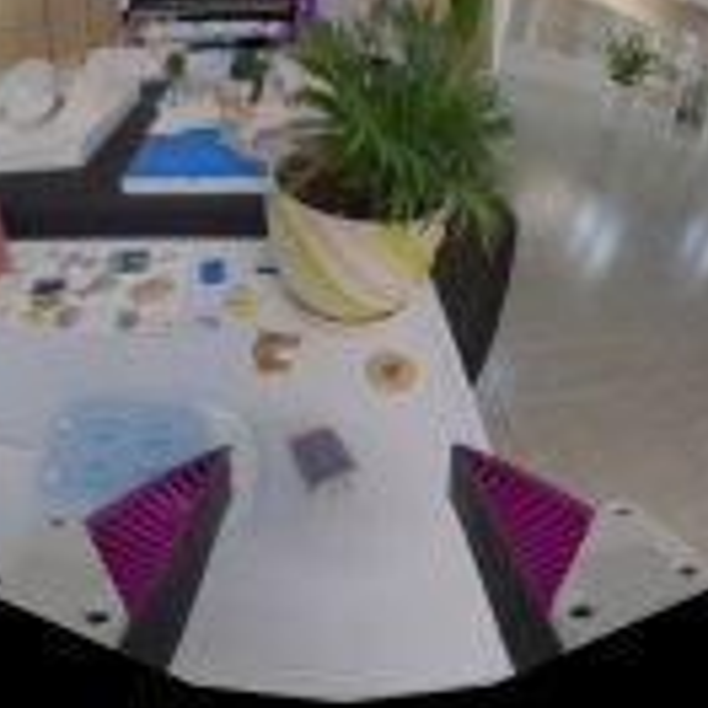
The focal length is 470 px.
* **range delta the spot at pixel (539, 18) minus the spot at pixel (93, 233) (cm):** 349
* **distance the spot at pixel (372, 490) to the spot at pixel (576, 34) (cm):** 617
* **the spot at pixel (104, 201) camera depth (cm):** 66
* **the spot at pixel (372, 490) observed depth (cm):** 38
